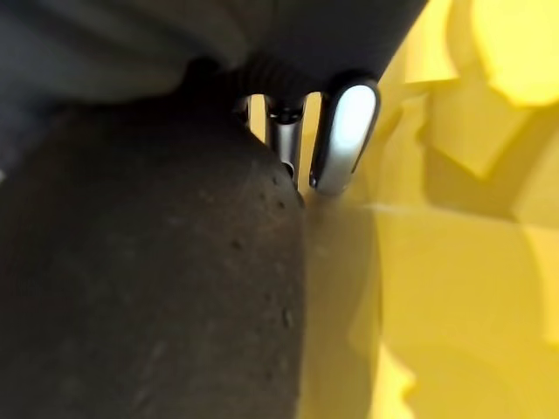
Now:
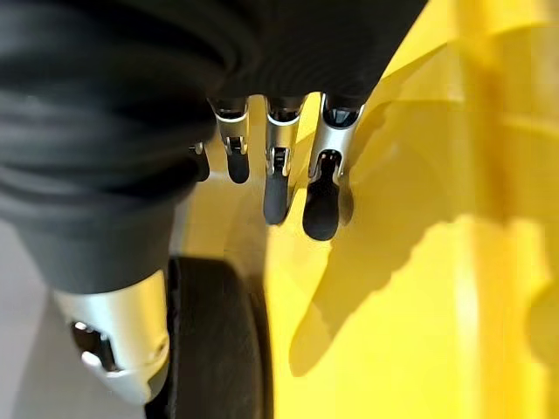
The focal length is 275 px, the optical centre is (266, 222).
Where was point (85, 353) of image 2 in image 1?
moved
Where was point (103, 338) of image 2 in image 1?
moved
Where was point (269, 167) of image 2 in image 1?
moved
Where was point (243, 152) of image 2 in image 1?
moved
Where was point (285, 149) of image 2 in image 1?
moved
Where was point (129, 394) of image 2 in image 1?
moved
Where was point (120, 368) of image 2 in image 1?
moved
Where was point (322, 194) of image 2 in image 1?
moved
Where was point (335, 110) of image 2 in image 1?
on the gripper
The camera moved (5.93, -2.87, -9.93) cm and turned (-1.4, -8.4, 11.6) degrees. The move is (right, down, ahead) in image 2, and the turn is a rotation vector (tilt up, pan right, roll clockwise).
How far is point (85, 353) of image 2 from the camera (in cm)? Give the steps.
In image 1: it moved, so can't triangulate
Estimated depth ≈ 7.6 cm
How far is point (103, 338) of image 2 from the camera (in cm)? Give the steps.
In image 1: it moved, so can't triangulate
Estimated depth ≈ 7.4 cm
